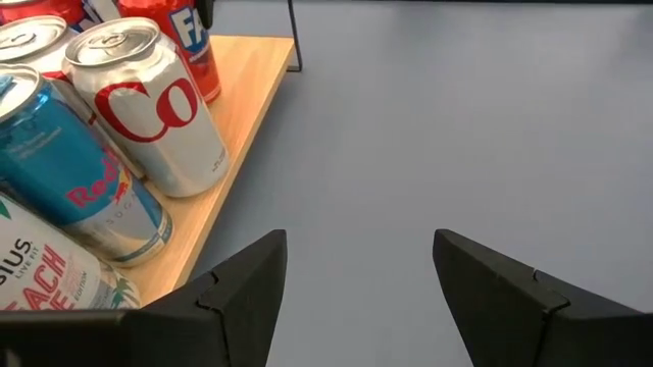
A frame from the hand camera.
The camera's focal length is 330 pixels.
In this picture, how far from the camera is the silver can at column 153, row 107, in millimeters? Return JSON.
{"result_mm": 201}

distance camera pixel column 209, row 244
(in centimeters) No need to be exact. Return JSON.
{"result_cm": 29}

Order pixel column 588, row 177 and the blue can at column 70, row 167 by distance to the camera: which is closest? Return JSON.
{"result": "blue can at column 70, row 167"}

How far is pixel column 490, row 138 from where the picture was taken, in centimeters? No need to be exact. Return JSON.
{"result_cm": 34}

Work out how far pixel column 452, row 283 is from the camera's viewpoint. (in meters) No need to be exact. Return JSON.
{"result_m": 0.09}

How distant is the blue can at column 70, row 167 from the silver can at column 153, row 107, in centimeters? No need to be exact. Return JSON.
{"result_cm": 6}

